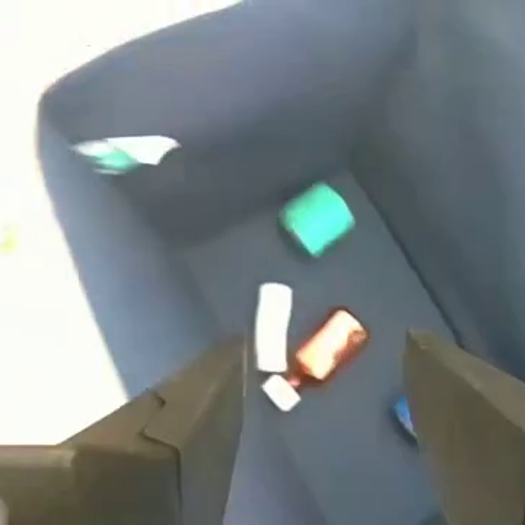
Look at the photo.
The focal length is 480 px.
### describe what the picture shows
A wrist camera looks down into a dark grey-blue bin holding an orange-brown bottle with a white cap, a white elongated item, a green block-like item and a partly hidden blue item, with gripper fingers at the lower edge.

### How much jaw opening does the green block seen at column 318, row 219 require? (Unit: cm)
6.2 cm

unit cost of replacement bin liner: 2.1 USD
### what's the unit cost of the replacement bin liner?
The replacement bin liner costs 2.1 USD per unit.

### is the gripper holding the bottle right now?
No, the bottle is lying on the bottom of the bin.

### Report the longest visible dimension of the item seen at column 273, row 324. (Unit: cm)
8.6 cm

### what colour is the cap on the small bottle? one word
White

